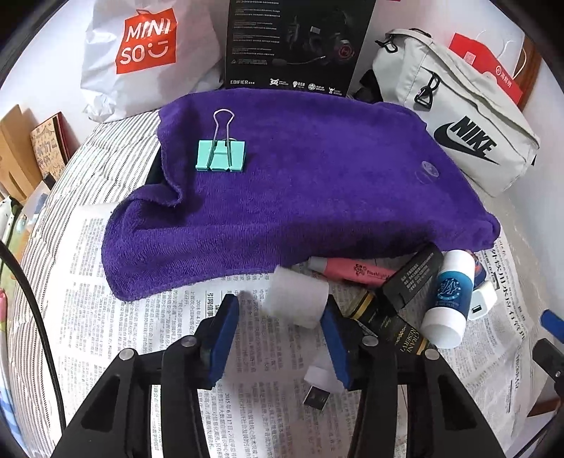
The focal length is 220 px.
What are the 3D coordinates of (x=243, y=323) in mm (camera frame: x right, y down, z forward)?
(-22, 47, 123)

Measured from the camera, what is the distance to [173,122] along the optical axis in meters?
0.16

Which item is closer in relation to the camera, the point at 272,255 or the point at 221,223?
the point at 272,255

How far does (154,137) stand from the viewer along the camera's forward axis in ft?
0.68

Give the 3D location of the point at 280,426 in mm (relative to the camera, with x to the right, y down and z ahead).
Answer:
(1, 102, 90)

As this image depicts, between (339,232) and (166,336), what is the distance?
0.402ft

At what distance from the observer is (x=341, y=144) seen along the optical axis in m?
0.22

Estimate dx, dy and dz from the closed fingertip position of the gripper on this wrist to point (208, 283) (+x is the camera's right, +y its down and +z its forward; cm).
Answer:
(-4.5, -1.0, 0.2)

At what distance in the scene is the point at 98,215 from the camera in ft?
0.46

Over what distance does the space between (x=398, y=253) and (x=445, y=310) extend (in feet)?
0.20

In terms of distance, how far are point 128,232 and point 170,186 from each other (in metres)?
0.05

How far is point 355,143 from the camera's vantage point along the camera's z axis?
0.745 feet

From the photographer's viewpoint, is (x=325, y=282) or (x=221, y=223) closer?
(x=325, y=282)

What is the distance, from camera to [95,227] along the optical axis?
135 millimetres

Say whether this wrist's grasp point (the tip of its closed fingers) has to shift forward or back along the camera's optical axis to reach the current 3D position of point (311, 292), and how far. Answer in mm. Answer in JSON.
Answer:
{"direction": "back", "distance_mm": 24}

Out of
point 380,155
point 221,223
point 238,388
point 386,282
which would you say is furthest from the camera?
point 380,155

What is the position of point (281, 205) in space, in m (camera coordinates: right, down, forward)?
(0.002, -0.030, 0.164)

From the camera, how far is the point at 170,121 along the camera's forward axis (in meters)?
0.16

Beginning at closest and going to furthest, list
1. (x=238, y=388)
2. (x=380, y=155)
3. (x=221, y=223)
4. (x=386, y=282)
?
(x=238, y=388)
(x=386, y=282)
(x=221, y=223)
(x=380, y=155)

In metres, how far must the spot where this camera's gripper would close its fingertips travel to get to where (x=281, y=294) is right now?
0.03

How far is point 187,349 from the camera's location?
2.70 inches

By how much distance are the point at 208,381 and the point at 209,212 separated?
0.12 meters

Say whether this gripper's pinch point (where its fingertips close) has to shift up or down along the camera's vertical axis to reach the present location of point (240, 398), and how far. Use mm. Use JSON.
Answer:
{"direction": "down", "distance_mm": 52}

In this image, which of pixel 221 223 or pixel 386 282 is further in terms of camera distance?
pixel 221 223

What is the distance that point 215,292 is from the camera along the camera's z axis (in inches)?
5.12

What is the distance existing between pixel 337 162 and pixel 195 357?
0.20 m

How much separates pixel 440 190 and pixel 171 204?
29.0cm
